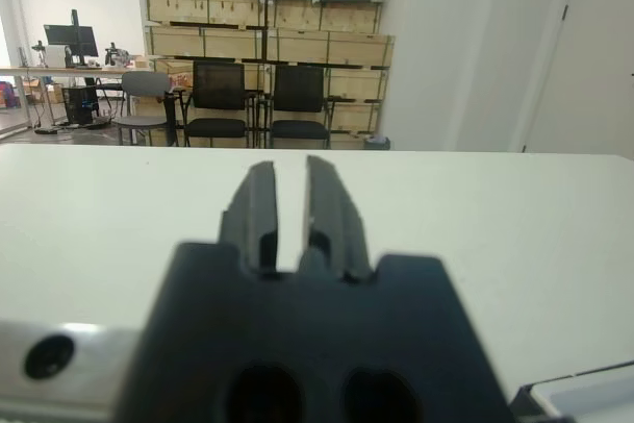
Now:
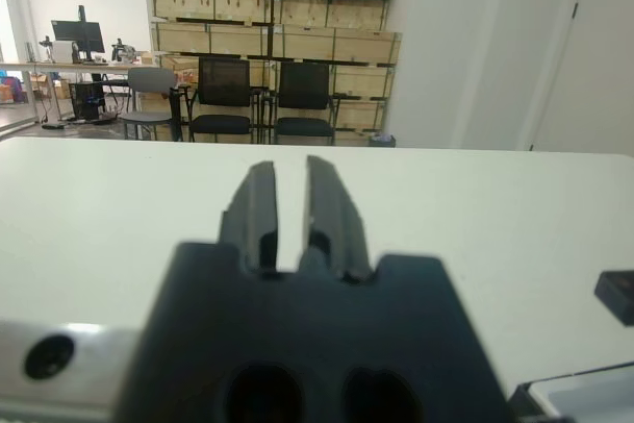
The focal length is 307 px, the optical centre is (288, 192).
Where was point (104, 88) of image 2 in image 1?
[98, 92]
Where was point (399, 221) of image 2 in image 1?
[397, 224]
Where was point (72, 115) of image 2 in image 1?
[65, 119]
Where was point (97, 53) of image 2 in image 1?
[90, 57]
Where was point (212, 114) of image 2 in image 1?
[207, 117]
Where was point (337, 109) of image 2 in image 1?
[332, 112]
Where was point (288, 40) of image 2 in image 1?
[283, 43]
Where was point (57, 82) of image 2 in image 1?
[50, 87]
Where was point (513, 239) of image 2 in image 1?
[510, 240]
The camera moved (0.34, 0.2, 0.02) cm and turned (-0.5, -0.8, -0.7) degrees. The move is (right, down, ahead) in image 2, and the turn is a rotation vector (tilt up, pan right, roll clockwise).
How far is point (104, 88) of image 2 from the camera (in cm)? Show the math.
Match in image 1: (98, 92)
Lens distortion: small
Without the rotation = (98, 92) rotated by (0.5, 0.8, 0.7) degrees = (105, 88)
Shift in x = 105 - 104 = 1 px, too small to triangulate
Depth by eye ≈ 350.5 cm
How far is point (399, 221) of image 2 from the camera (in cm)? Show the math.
Match in image 1: (397, 224)
Lens distortion: small
Without the rotation = (397, 224) rotated by (0.5, 0.8, 0.7) degrees = (401, 223)
Shift in x = 401 - 399 = 2 px, too small to triangulate
Depth by eye ≈ 38.2 cm
